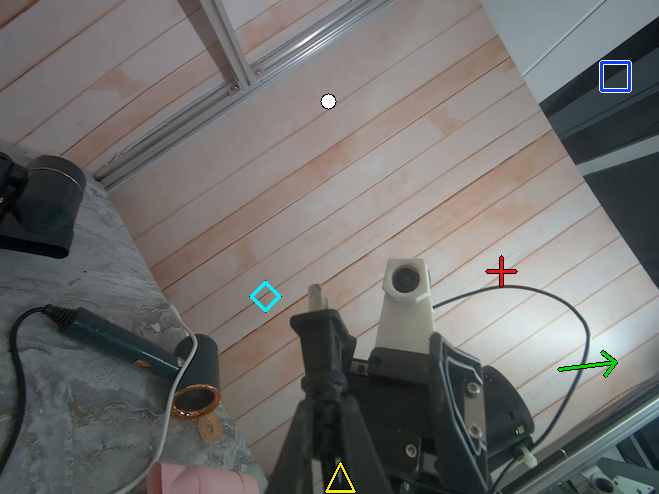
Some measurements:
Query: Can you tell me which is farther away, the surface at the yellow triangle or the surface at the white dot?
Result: surface at the white dot
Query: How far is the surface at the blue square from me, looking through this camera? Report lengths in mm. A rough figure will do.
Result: 1598
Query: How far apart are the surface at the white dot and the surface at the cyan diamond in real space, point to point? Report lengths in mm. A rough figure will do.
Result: 436
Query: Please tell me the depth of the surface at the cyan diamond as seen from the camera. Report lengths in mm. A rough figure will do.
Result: 622
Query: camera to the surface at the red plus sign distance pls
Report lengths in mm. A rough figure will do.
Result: 636
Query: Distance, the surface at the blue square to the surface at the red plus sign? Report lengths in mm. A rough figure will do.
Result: 1824
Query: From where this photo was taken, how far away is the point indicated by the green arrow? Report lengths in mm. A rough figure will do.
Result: 623
